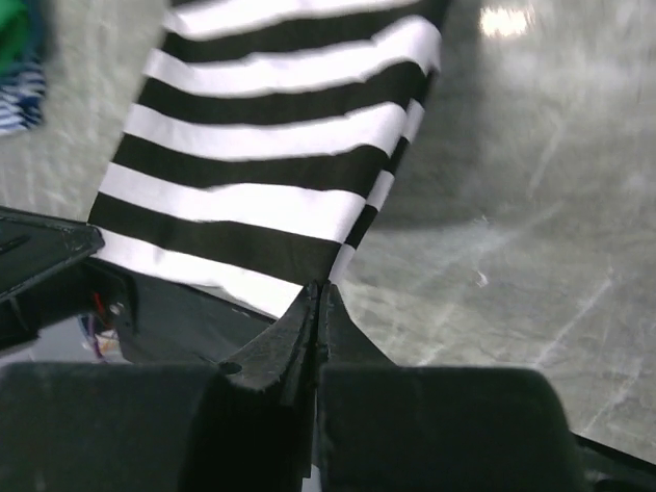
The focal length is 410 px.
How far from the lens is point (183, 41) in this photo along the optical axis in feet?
0.835

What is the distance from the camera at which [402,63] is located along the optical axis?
0.172 m

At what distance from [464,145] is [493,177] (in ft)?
0.069

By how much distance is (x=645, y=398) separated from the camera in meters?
0.183

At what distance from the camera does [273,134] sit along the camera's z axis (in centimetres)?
21.7

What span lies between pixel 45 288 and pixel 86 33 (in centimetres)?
25.2

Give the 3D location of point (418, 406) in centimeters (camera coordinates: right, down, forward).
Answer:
(0.7, 1.2, 3.1)

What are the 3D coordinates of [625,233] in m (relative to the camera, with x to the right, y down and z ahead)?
(0.126, -0.005, 0.169)

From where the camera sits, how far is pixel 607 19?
0.152m

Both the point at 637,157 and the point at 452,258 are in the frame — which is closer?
the point at 637,157

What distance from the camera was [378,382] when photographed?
0.033 metres

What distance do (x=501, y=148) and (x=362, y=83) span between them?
71 millimetres

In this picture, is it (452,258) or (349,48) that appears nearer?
(349,48)

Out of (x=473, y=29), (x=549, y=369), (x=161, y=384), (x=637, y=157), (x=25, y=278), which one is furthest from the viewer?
(x=25, y=278)

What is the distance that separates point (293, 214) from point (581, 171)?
128mm

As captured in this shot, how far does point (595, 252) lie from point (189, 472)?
196 millimetres

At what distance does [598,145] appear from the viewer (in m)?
0.166

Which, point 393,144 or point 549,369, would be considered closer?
point 393,144

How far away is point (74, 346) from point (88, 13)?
0.444m

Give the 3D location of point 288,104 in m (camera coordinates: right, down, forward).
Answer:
(-0.021, -0.074, 0.214)

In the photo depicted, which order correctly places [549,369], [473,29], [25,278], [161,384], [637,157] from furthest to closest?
1. [25,278]
2. [549,369]
3. [473,29]
4. [637,157]
5. [161,384]

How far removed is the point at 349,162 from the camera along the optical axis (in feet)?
0.589

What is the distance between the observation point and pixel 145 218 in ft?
0.793
